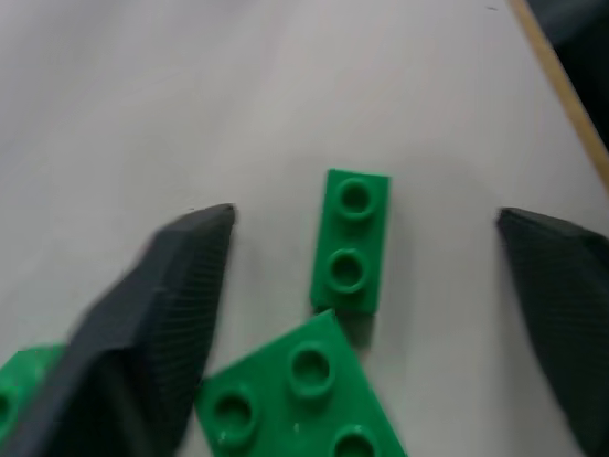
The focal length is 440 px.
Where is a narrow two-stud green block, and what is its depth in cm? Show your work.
Pixel: (352, 242)
Endpoints: (342, 308), (358, 172)
Apparent size = sqrt((358 - 342)^2 + (308 - 172)^2) = 137 px
Real size: about 3.1 cm
Depth = focal length * real size / apparent size = 440 * 3.1 / 137 = 10.0 cm
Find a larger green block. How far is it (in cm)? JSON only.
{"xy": [303, 396], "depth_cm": 7.8}
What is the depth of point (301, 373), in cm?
8.3
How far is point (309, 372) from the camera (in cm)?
8.3
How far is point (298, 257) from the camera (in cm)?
10.3
